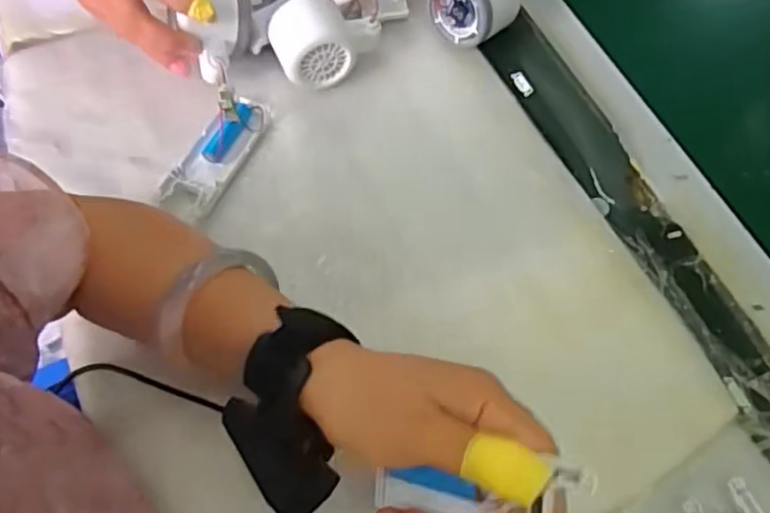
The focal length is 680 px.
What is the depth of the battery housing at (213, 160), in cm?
49.2
